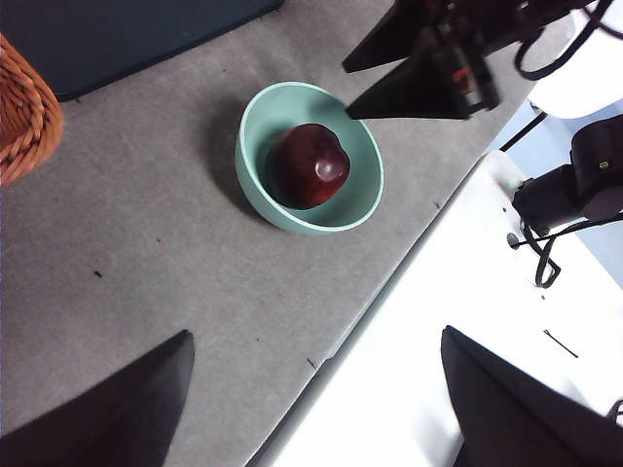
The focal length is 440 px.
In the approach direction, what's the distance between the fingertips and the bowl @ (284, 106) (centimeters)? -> That'd be 25.9 cm.
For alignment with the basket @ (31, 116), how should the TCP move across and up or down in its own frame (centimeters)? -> It's 14.9 cm left and 4.8 cm up in the gripper's frame.
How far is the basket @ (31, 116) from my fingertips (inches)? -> About 8.0 in.
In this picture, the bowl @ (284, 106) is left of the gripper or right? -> It's left for the bowl @ (284, 106).
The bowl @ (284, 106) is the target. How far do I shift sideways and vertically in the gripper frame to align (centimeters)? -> To line the gripper up with the bowl @ (284, 106) in its own frame, it should move 2.8 cm left and 4.3 cm up.
